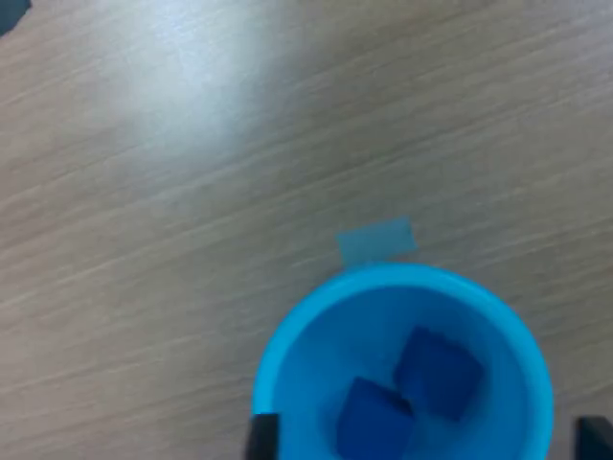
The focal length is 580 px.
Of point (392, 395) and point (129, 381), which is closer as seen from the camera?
point (392, 395)

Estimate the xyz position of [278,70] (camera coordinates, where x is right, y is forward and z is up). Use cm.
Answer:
(-1.2, 26.0, 7.2)

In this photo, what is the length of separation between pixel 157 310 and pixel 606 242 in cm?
20.5

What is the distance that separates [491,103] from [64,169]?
193 mm

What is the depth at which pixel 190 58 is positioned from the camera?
0.261 metres

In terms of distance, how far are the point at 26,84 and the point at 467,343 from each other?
0.225 meters

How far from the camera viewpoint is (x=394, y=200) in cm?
26.4

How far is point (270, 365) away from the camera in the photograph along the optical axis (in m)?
0.200

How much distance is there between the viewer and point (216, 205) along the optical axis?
267mm

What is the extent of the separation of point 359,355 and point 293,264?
51 mm

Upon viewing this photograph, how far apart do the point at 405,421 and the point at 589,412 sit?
94mm

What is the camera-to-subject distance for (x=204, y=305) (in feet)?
0.891

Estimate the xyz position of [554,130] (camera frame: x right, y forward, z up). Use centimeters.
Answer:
(10.9, 25.8, 4.4)

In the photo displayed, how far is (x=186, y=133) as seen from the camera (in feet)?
0.868

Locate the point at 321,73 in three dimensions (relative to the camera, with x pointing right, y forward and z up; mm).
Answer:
(7, 260, 70)

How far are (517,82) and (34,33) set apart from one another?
21.4 centimetres

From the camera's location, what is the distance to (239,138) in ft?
0.866

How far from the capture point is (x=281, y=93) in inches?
10.29

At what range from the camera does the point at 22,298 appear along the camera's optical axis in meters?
0.275
